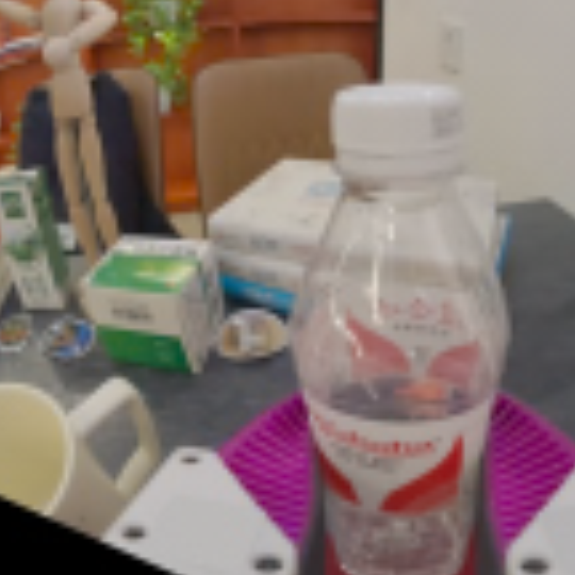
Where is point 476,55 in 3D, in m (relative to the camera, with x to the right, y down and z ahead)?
(0.305, -0.383, 0.658)

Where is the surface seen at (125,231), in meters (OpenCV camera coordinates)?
(-0.358, -0.106, 0.968)

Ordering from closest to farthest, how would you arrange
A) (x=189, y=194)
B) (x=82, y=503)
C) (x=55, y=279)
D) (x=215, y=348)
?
(x=82, y=503) → (x=215, y=348) → (x=55, y=279) → (x=189, y=194)

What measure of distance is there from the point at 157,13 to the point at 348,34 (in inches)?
39.74

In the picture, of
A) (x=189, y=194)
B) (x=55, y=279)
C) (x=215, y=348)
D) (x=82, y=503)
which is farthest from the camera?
(x=189, y=194)

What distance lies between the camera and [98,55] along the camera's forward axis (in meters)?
2.092

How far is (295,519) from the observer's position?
95 mm

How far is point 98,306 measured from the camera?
33.5cm

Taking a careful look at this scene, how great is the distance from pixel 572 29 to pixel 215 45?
2093 millimetres

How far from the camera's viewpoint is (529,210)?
0.524m

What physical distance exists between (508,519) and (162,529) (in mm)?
72

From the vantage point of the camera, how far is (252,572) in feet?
0.239

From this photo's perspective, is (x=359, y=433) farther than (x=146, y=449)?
No

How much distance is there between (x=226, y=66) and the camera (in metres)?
0.906

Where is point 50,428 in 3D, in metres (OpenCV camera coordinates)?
(-0.114, 0.070, 0.188)

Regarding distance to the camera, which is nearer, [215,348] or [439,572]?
[439,572]

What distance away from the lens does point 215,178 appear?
3.085 feet

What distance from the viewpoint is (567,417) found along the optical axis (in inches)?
10.46

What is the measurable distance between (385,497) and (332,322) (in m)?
0.058

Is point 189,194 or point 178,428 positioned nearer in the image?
point 178,428

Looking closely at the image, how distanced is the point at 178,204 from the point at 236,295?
7.316 ft

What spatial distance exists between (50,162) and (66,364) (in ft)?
2.451

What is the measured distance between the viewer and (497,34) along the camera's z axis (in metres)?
0.579
